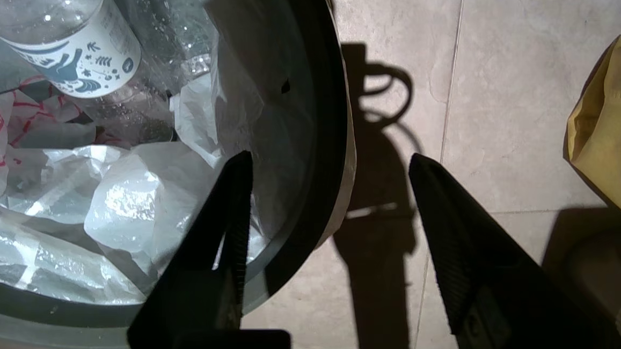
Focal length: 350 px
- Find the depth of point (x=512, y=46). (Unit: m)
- 0.394 m
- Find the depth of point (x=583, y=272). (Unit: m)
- 0.489 m
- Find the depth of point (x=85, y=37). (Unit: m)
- 0.194 m
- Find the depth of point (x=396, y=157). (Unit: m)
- 0.453 m
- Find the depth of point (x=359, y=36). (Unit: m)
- 0.388 m
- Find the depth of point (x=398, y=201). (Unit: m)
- 0.478 m
